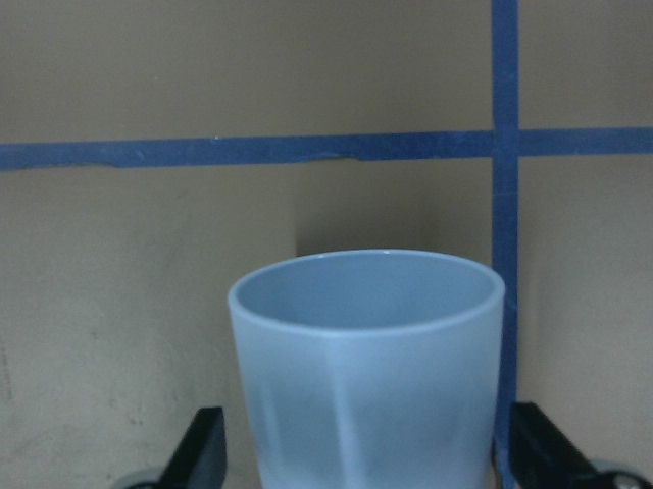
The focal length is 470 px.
The camera is separated from point (x=152, y=392) by 185 millimetres.
A straight line from point (x=164, y=296) to point (x=256, y=60) would be 94 millimetres long.
From the look of it, point (x=312, y=238) is 180 millimetres from the camera.
Relative to the camera, point (x=119, y=242) sits at a depth of 177 millimetres.
The scene depth at point (x=593, y=378) is 190 millimetres.
The camera is separated from point (x=256, y=60) by 172 millimetres.
For point (x=494, y=363) versus point (x=164, y=296), closer to the camera is point (x=494, y=363).
